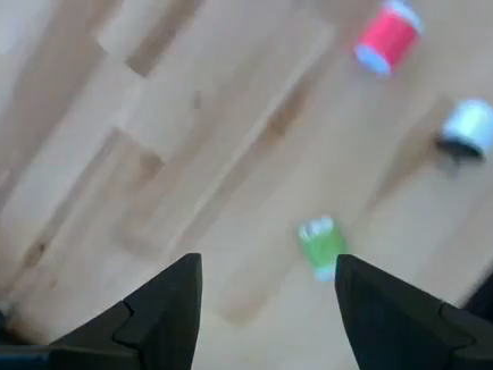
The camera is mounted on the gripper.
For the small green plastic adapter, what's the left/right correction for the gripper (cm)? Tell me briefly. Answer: That's 5.8 cm right.
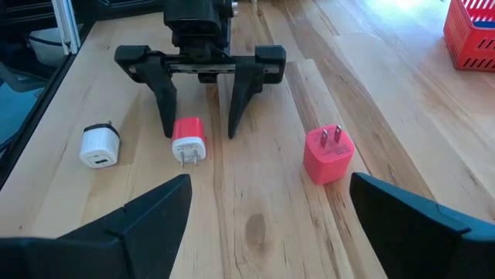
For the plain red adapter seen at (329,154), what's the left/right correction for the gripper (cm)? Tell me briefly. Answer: That's 5.0 cm right.
